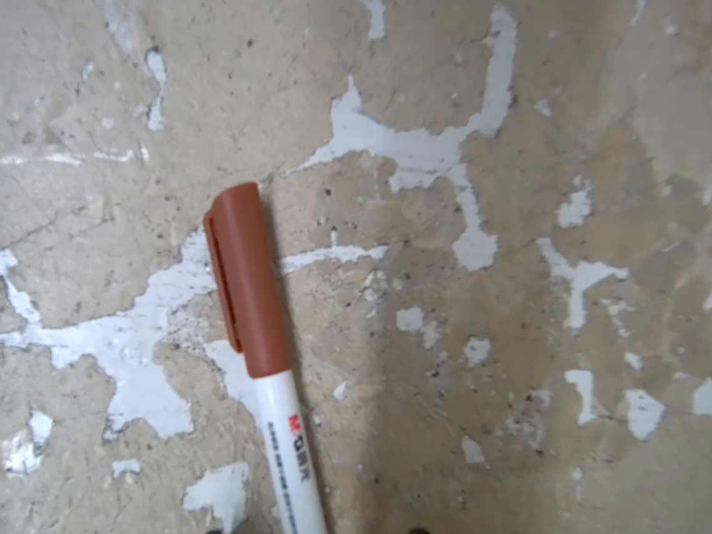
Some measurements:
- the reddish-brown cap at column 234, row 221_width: 1.4 cm
